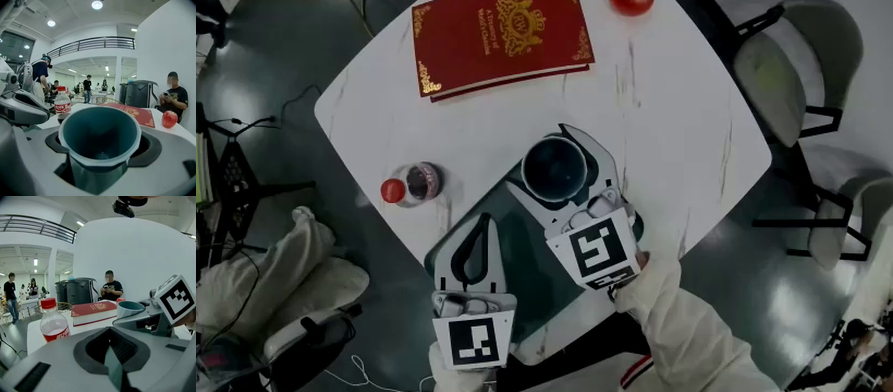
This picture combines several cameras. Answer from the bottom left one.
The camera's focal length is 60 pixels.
How far does the camera sit from the spot at (133, 250)? Roughly is fine.
=> The spot at (133, 250) has a depth from the camera of 108 centimeters.
Tell me whether the spot at (65, 265) is closer to the camera than the spot at (52, 265). True or false?
=> false
Could you estimate how far the spot at (58, 291) is from the camera? Roughly is fine.
=> Looking through the camera, the spot at (58, 291) is about 180 centimeters away.
